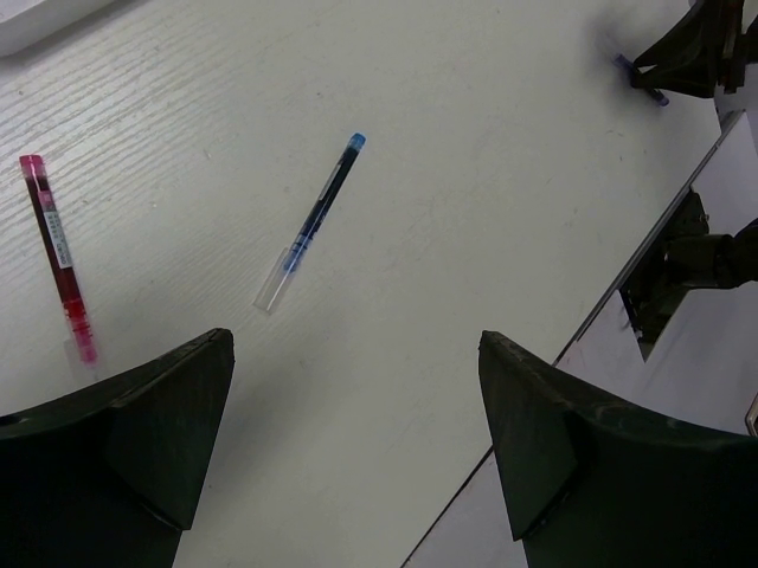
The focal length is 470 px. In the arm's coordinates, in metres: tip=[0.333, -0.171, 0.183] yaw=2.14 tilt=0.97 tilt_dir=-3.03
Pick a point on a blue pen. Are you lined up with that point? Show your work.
Blue pen: pixel (310, 220)
Spot straight below the gripper: (216, 303)
Offset right in the image ~ 0.063 m
Offset up in the image ~ 0.054 m
Image right, in the arm's axes = (cos(yaw), sin(yaw)) = (cos(2.14), sin(2.14)) = (-0.539, 0.842)
Image up, in the arm's axes = (-sin(yaw), cos(yaw)) = (-0.842, -0.539)
Move = offset right * image right + offset up * image up = 0.063 * (-0.539, 0.842) + 0.054 * (-0.842, -0.539) = (-0.079, 0.024) m
Target = tip + move = (0.333, -0.171) + (-0.079, 0.024) = (0.254, -0.147) m
Distance to move = sqrt((-0.079)**2 + 0.024**2) = 0.083 m
Lined up (within 0.02 m)? 0.083 >= 0.02, so no
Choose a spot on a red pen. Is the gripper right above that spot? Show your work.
Red pen: pixel (55, 253)
Spot straight below the gripper: (216, 303)
Offset right in the image ~ -0.085 m
Offset up in the image ~ 0.031 m
Image right, in the arm's axes = (cos(yaw), sin(yaw)) = (cos(2.14), sin(2.14)) = (-0.539, 0.842)
Image up, in the arm's axes = (-sin(yaw), cos(yaw)) = (-0.842, -0.539)
Move = offset right * image right + offset up * image up = -0.085 * (-0.539, 0.842) + 0.031 * (-0.842, -0.539) = (0.020, -0.088) m
Target = tip + move = (0.333, -0.171) + (0.020, -0.088) = (0.353, -0.259) m
Distance to move = sqrt(0.020**2 + (-0.088)**2) = 0.090 m
Lined up (within 0.02 m)? 0.090 >= 0.02, so no
